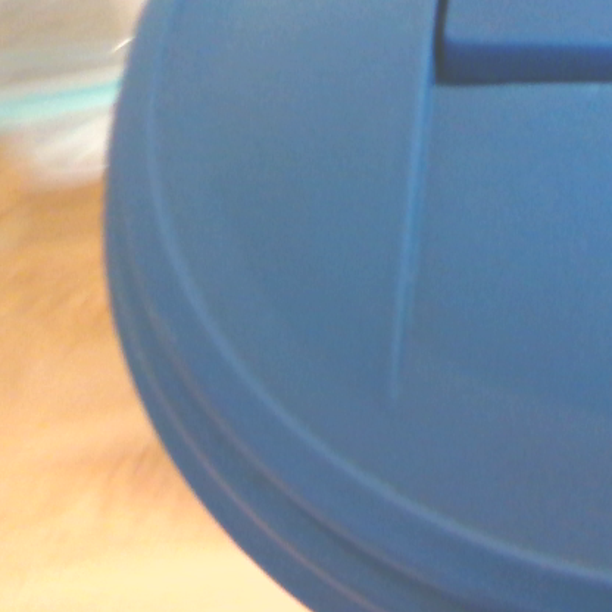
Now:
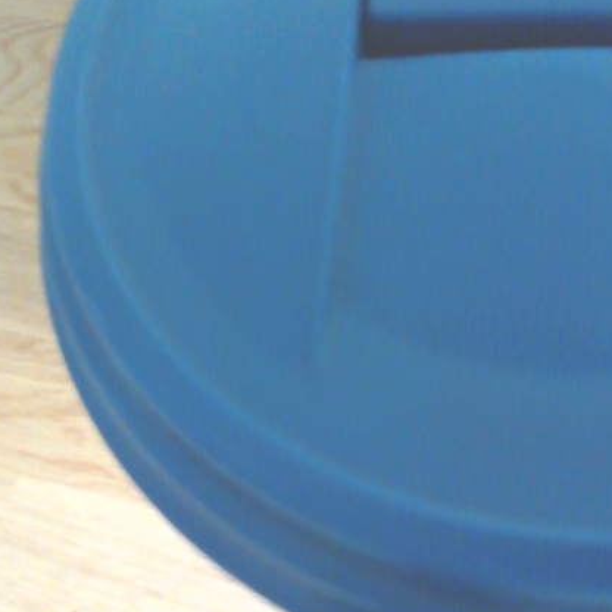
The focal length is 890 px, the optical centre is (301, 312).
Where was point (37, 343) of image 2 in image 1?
[2, 451]
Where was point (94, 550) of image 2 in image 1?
[120, 601]
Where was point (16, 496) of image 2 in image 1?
[36, 582]
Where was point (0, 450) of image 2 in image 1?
[6, 551]
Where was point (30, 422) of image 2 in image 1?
[23, 519]
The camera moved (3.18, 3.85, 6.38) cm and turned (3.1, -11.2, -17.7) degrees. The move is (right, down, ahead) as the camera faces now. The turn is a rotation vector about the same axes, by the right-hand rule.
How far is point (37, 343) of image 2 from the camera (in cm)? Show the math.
Match in image 1: (2, 451)
Lens distortion: small
Without the rotation = (2, 451) rotated by (-3.1, 11.2, 17.7) degrees = (148, 424)
Parallax in x = 148 - 37 = 111 px
Pixels from centre = 148 - 301 = -153 px
Depth = (focal length * move right - pixels from centre * move ahead) / parallax = (890 * 3.18 - (-153) * 6.38) / 111 = (2830.2 - (-976.14)) / 111 = 3806.34 / 111 = 34.3 cm
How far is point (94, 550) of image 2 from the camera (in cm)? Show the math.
Match in image 1: (120, 601)
Lens distortion: small
Without the rotation = (120, 601) rotated by (-3.1, 11.2, 17.7) degrees = (207, 603)
Parallax in x = 207 - 94 = 113 px
Pixels from centre = 207 - 301 = -94 px
Depth = (focal length * move right - pixels from centre * move ahead) / parallax = (890 * 3.18 - (-94) * 6.38) / 113 = (2830.2 - (-599.72)) / 113 = 3429.92 / 113 = 30.4 cm
